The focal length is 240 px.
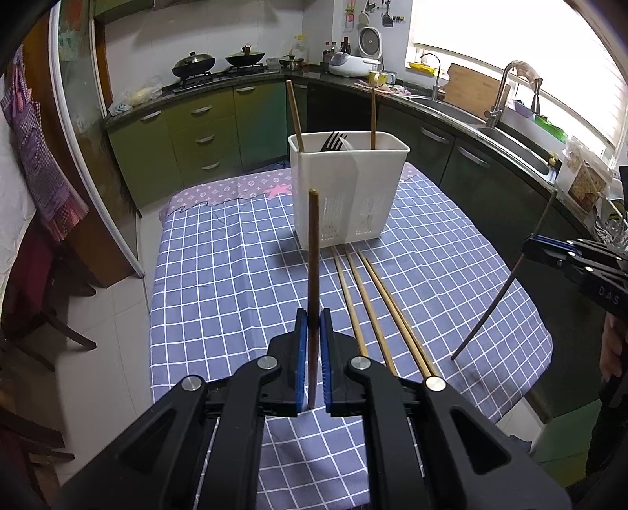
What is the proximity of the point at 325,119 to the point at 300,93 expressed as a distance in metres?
0.32

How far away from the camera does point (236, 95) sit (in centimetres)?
128.9

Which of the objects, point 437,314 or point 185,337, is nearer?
point 185,337

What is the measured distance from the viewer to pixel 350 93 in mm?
1015

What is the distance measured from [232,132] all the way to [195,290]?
1.55 m

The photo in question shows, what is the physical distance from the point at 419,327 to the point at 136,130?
5.550 feet

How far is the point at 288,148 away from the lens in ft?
6.11

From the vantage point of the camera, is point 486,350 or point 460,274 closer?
point 486,350

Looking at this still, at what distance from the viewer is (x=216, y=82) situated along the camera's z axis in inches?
46.50

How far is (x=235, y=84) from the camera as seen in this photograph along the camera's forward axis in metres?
1.23

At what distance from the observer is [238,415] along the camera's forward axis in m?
0.05

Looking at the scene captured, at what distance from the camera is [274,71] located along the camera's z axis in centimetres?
142.2

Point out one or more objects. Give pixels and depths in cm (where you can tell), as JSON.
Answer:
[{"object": "dark brown chopstick", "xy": [313, 259]}, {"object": "white utensil holder", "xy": [349, 188], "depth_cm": 28.4}, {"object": "black fork", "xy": [333, 142], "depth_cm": 28.9}, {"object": "table", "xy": [219, 275], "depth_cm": 32.4}, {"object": "sink", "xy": [514, 145]}]

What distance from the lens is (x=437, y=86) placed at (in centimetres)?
94.8

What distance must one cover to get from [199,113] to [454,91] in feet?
5.09

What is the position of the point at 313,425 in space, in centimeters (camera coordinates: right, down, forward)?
(0.2, 17.1, 20.3)

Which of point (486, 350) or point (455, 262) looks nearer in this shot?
point (486, 350)

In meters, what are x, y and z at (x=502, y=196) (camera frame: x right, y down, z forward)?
(0.665, -0.211, 0.628)
